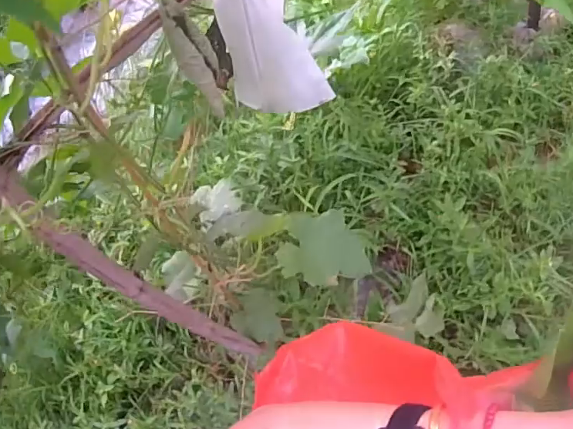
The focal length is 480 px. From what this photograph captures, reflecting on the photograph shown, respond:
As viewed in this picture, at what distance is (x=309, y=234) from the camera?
938mm

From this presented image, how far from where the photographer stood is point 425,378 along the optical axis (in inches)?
12.51

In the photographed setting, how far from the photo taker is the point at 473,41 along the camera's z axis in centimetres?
144.4

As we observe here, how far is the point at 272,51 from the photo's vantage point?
65.1 centimetres

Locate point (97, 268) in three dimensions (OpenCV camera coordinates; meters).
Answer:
(-0.252, 0.079, 0.596)

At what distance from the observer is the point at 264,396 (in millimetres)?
517

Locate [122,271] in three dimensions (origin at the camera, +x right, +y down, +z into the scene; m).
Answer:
(-0.232, 0.087, 0.640)

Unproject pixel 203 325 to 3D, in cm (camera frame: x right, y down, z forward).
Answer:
(-15.2, 19.8, 82.1)

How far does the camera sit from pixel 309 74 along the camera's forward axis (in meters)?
0.683

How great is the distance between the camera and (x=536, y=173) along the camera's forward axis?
1.241 metres

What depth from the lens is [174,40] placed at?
1.699ft

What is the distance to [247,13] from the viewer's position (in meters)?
0.594
